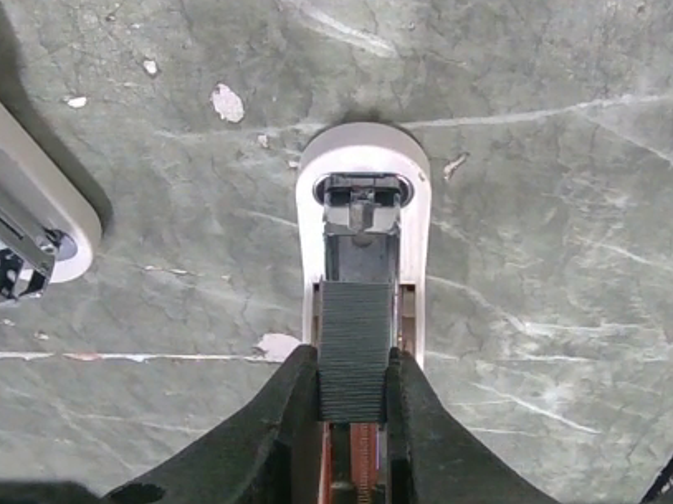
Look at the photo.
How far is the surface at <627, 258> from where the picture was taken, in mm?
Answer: 165 millimeters
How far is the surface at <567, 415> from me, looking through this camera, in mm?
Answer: 218 millimeters
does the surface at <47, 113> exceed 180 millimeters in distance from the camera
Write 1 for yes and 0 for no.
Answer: 0
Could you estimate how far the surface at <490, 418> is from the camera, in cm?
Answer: 22.0 centimeters
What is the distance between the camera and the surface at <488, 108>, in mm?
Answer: 137 millimeters
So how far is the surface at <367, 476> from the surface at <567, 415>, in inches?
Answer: 3.8 inches
